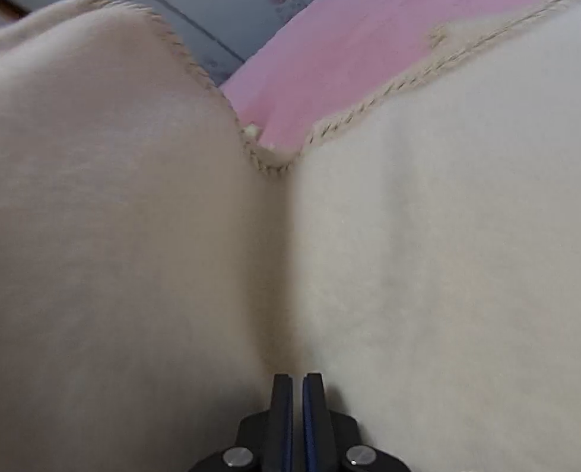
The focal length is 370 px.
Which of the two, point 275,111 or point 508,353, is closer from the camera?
point 508,353

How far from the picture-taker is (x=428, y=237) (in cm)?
12.4

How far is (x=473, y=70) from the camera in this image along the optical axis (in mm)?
150

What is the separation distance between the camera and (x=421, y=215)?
13.3 cm

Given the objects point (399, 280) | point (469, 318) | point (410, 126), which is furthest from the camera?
point (410, 126)

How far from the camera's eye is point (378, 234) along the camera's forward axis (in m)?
0.147

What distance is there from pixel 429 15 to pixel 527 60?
0.617 ft

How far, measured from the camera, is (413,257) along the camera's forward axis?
0.125 m

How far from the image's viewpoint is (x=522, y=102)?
0.383ft

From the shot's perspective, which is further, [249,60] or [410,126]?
[249,60]

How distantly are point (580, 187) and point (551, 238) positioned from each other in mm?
20

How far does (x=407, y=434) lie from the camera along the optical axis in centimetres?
8.8

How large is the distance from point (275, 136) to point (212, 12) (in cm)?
175.4

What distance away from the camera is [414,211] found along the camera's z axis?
0.450ft

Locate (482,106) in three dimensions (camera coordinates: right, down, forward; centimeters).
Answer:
(8.1, -5.8, 13.4)

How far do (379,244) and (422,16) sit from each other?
10.27 inches

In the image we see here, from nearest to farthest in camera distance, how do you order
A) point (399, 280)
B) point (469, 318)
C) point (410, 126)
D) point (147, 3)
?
1. point (469, 318)
2. point (399, 280)
3. point (410, 126)
4. point (147, 3)

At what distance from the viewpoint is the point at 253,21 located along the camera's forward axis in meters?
1.683

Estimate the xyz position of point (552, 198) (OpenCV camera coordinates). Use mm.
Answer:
(78, -14, 88)

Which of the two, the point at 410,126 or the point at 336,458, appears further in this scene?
the point at 410,126

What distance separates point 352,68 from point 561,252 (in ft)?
0.956

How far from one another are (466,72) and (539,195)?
0.094m

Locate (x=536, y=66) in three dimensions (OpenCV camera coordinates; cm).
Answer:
(10.5, -7.9, 11.9)
